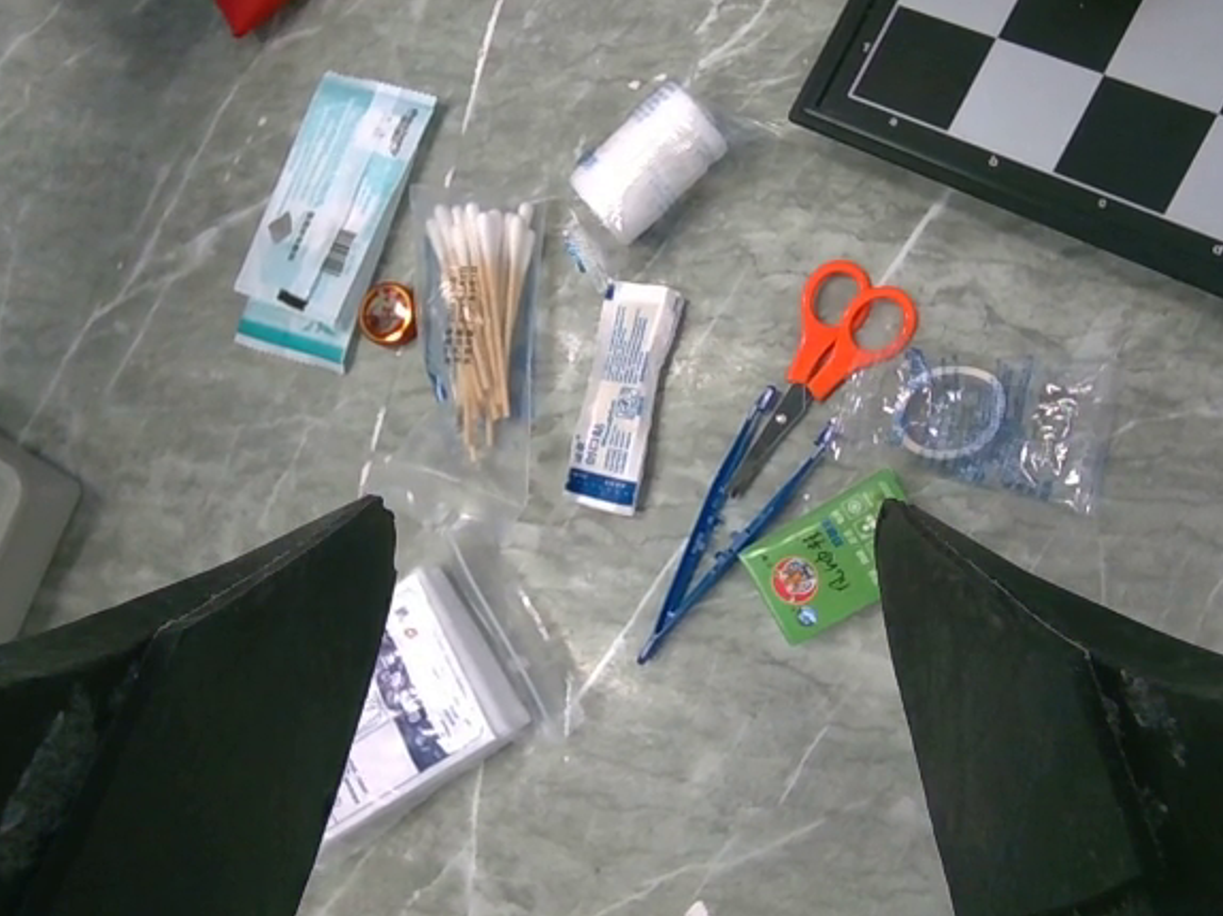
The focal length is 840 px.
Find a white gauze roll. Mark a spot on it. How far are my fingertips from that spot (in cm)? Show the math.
Where the fingertips would meet: pixel (633, 517), depth ≈ 14.9 cm
White gauze roll: pixel (670, 141), depth ≈ 29.1 cm
Ahead = object depth − fingertip depth = 29.1 − 14.9 = 14.2 cm
Right of the fingertips ≈ 0.8 cm
Down from the fingertips ≈ -11.3 cm
Straight-line distance = √(ahead² + right² + down²) = √(14.2² + 0.8² + (-11.3)²) = 18.2 cm
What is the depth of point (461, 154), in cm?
34.3
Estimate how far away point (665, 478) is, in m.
0.306
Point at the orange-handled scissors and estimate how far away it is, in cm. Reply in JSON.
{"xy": [829, 354], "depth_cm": 29.3}
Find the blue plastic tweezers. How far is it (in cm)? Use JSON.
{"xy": [682, 593], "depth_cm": 29.6}
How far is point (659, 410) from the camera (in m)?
0.309
